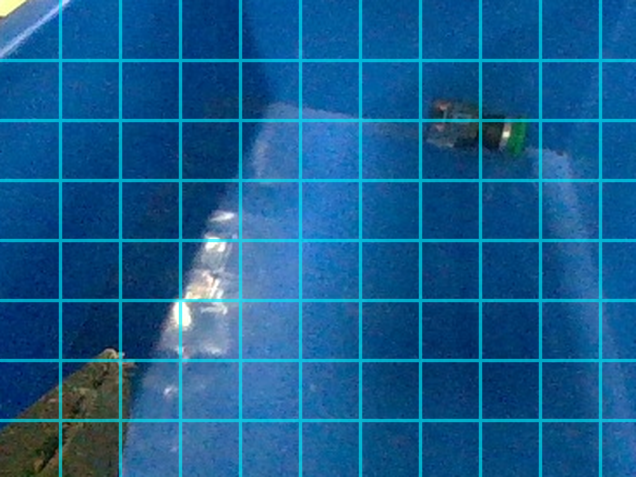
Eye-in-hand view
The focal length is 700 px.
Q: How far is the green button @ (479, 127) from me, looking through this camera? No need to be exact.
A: 0.56 metres
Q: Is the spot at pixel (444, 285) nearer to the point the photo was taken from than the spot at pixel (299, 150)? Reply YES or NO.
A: YES
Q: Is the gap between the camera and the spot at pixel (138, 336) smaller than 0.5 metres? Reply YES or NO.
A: YES
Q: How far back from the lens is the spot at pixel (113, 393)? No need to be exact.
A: 0.09 metres
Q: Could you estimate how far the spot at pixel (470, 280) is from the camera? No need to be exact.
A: 0.46 metres
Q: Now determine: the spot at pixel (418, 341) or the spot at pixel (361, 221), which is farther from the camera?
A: The spot at pixel (361, 221)
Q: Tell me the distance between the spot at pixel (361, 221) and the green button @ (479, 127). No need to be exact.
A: 0.14 metres
